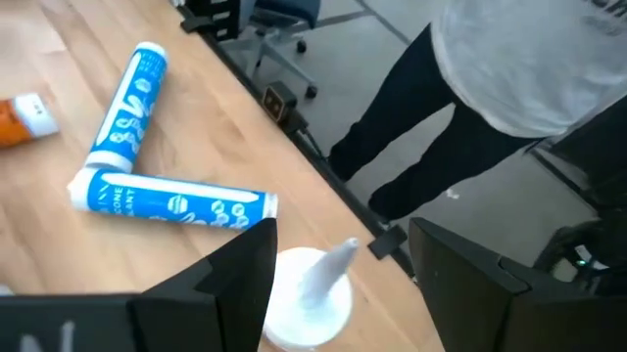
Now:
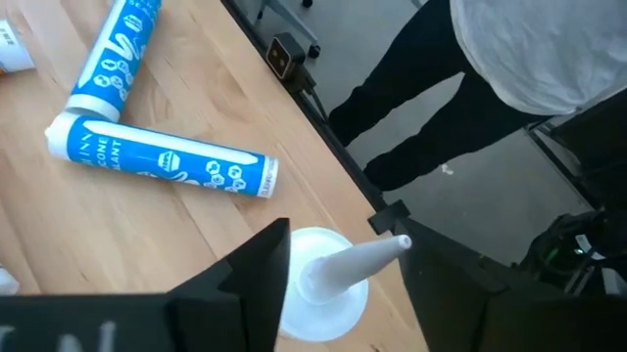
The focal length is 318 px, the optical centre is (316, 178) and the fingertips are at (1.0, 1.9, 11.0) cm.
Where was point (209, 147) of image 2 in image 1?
[213, 188]
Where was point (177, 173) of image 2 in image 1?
[185, 215]
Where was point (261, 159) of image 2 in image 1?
[261, 196]
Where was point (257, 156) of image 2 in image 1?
[258, 194]
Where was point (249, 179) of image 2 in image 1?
[251, 215]
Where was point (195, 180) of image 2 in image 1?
[202, 220]
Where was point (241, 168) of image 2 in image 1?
[244, 206]
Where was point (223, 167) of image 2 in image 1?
[227, 206]
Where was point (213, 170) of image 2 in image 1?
[217, 210]
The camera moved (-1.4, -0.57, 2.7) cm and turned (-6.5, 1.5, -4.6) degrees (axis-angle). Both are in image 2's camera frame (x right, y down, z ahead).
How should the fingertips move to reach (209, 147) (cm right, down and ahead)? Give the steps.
Same point in image 1: (213, 188)
Lens distortion: small
Without the rotation = (213, 188) rotated by (6.5, -1.5, 4.6) degrees = (204, 143)
Parallax in x = 204 − 209 = -5 px, too small to triangulate
Depth by eye ≈ 33.4 cm
Right of the camera = (x − centre x) × depth ÷ focal length = (209 − 316) × 33.4 ÷ 318 = -11.2 cm
Down from the camera = (y − centre y) × depth ÷ focal length = (147 − 178) × 33.4 ÷ 318 = -3.3 cm
From the fingertips = (right, down, depth) − fingertips = (-11.2, -3.3, 33.4) − (1.0, 1.9, 11.0) = (-12.2, -5.2, 22.4) cm
Between the fingers? no
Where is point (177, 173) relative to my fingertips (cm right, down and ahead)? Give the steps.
Same point in image 1: (185, 215)
Lens distortion: small
Without the rotation = (185, 215) rotated by (6.5, -1.5, 4.6) degrees = (175, 168)
Parallax in y = 168 − 173 = -5 px, too small to triangulate
Depth by eye ≈ 32.3 cm
Right of the camera = (x − centre x) × depth ÷ focal length = (177 − 316) × 32.3 ÷ 318 = -14.1 cm
Down from the camera = (y − centre y) × depth ÷ focal length = (173 − 178) × 32.3 ÷ 318 = -0.5 cm
From the fingertips = (right, down, depth) − fingertips = (-14.1, -0.5, 32.3) − (1.0, 1.9, 11.0) = (-15.1, -2.4, 21.3) cm
Between the fingers? no
